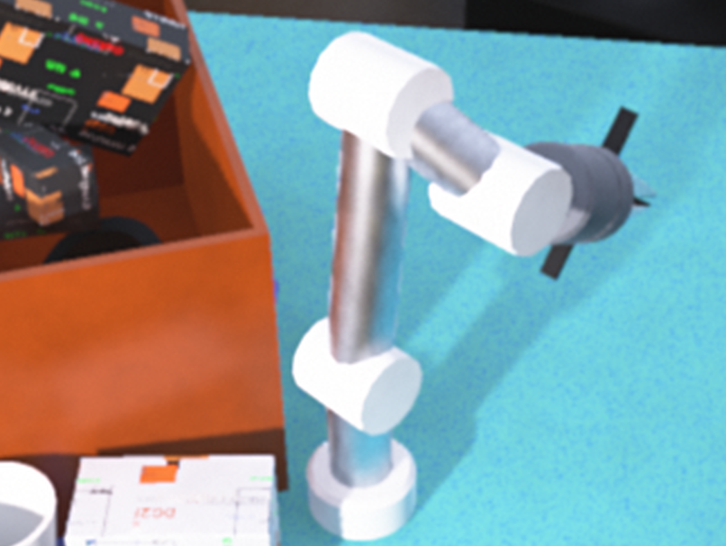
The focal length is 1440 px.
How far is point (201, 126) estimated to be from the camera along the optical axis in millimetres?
1079

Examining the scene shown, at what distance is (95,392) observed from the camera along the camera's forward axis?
0.912 meters

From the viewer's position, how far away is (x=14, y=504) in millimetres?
925

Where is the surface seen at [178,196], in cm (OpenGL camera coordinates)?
(-16.6, 6.9, -129.1)

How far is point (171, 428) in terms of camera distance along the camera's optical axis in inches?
37.27

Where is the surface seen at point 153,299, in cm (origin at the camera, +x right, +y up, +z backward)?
(-12.8, -1.6, -88.1)

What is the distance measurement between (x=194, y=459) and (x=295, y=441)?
0.452 feet

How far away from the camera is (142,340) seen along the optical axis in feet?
2.944

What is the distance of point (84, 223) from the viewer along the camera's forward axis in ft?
3.426

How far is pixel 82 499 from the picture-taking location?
0.897 meters

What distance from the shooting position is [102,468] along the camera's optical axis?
3.011ft

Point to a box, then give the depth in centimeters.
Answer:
(43, 55), 97.9 centimeters

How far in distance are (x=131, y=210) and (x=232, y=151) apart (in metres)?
0.350
